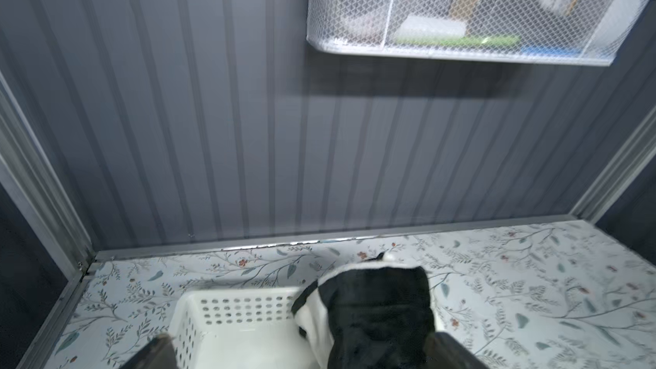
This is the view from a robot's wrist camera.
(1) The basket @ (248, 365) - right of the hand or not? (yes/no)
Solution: no
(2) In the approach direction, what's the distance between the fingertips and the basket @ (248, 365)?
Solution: 0.162 m
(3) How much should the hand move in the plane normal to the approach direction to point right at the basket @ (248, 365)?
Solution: left: 0.068 m / down: 0.270 m
